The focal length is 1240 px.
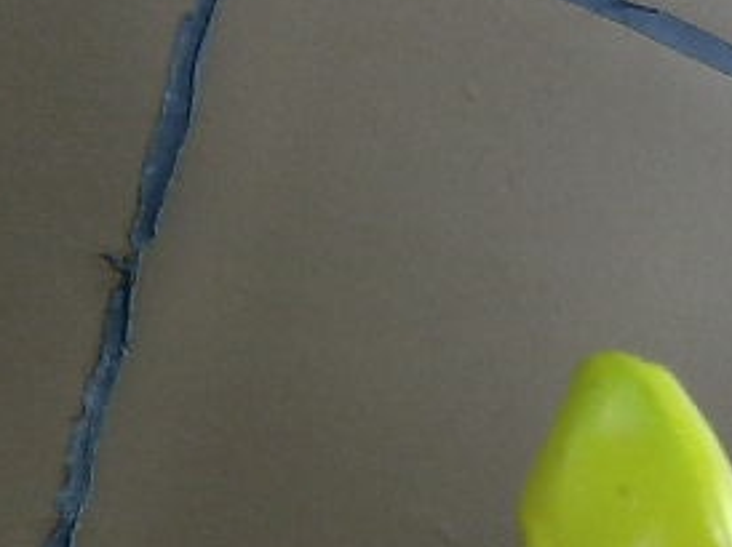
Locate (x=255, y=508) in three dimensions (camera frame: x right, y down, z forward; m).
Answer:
(-0.028, 0.060, 0.325)

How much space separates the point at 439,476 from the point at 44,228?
0.129 meters

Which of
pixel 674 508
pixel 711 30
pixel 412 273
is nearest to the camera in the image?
pixel 674 508

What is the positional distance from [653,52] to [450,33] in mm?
76

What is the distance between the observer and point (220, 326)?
1.038ft

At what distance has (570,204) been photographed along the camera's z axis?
0.368 meters

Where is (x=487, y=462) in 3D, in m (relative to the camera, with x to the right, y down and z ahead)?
(0.035, 0.055, 0.360)

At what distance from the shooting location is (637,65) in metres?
0.377

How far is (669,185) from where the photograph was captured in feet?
1.271

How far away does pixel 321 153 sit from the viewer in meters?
0.326

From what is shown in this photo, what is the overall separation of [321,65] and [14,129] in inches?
3.07

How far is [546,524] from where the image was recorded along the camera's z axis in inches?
5.56

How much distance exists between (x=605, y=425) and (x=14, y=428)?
0.608 ft

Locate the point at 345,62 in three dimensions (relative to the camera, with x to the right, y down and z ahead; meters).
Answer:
(-0.005, -0.055, 0.327)

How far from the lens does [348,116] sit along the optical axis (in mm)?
329

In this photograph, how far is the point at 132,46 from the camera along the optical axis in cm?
30.0

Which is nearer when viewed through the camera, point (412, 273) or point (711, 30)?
point (412, 273)

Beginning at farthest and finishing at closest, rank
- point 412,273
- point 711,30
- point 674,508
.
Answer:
point 711,30, point 412,273, point 674,508

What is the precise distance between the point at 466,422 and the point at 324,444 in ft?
0.148

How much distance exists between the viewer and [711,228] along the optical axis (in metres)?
0.398

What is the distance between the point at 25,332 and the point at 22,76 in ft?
0.189

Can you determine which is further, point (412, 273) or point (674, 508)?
point (412, 273)
